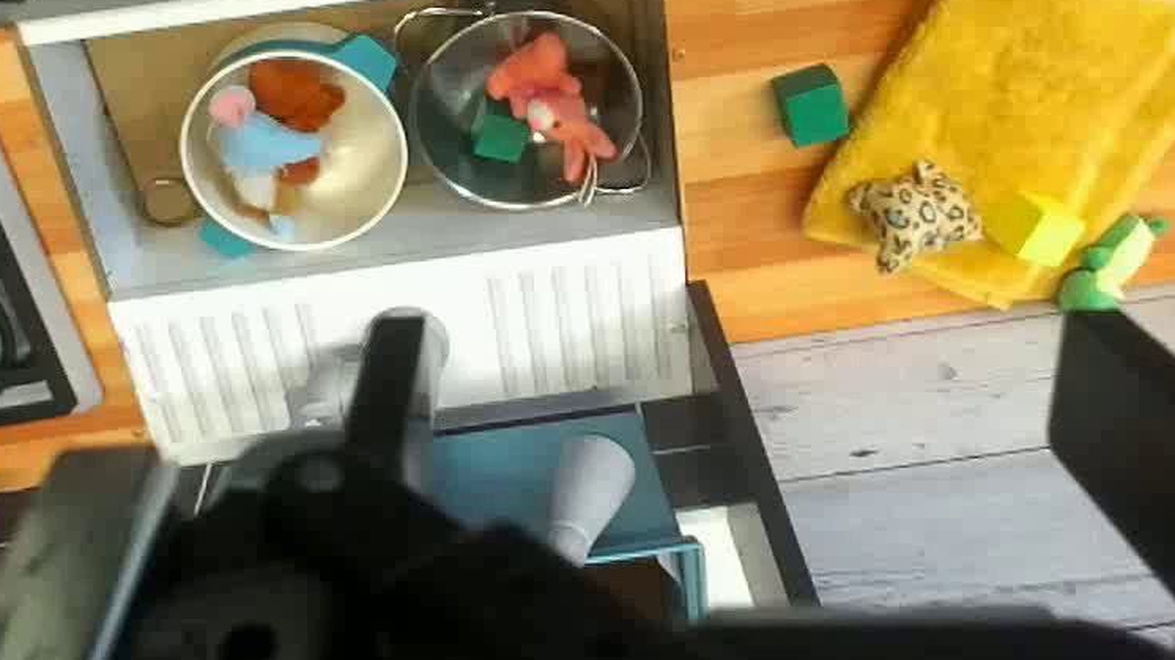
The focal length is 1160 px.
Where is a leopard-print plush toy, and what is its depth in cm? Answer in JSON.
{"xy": [919, 210], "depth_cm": 62.3}
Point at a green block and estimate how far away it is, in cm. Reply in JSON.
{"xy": [807, 92], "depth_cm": 59.8}
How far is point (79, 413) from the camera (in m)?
0.665
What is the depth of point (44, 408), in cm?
65.4
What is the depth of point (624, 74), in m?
0.661
